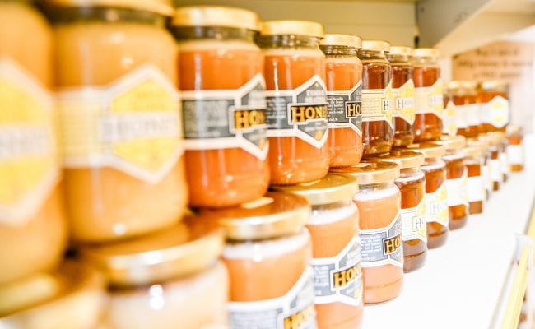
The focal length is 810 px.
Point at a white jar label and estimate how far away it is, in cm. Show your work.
Position in the image: (227, 118)
Endpoints: (183, 119), (265, 117)
Apparent span = √((265 − 183)² + (119 − 117)²) = 82 px
Actual span ≈ 4.8 cm
Depth = focal length × actual span ÷ apparent span = 810 × 4.8 ÷ 82 = 47.4 cm
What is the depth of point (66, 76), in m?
0.41
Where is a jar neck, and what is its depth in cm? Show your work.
Position in the image: (102, 16)
Endpoints: (44, 12), (165, 18)
Apparent span = √((165 − 44)² + (18 − 12)²) = 121 px
Actual span ≈ 6.1 cm
Depth = focal length × actual span ÷ apparent span = 810 × 6.1 ÷ 121 = 40.8 cm
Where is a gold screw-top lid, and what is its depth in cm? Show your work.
Position in the image: (157, 254)
Endpoints: (96, 266), (223, 243)
Apparent span = √((223 − 96)² + (266 − 243)²) = 129 px
Actual span ≈ 6.4 cm
Depth = focal length × actual span ÷ apparent span = 810 × 6.4 ÷ 129 = 40.2 cm
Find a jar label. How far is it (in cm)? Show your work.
Position in the image: (124, 124)
Endpoints: (62, 127), (180, 122)
Apparent span = √((180 − 62)² + (127 − 122)²) = 118 px
Actual span ≈ 6.0 cm
Depth = focal length × actual span ÷ apparent span = 810 × 6.0 ÷ 118 = 41.2 cm
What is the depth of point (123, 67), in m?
0.41
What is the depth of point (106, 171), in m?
0.41
